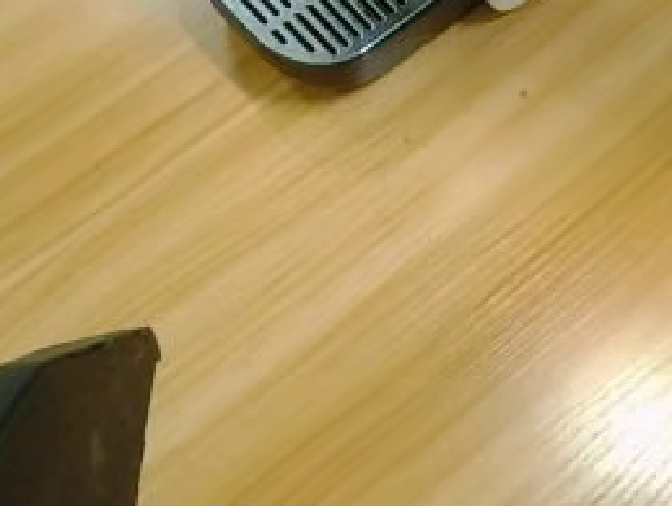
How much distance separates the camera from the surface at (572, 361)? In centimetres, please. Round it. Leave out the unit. 29
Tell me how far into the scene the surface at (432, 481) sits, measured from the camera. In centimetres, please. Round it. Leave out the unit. 28
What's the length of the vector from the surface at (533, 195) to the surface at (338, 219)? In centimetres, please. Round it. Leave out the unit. 8
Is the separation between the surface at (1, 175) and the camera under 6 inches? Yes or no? no
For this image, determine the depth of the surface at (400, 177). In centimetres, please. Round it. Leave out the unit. 33
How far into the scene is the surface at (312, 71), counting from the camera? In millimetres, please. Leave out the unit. 326
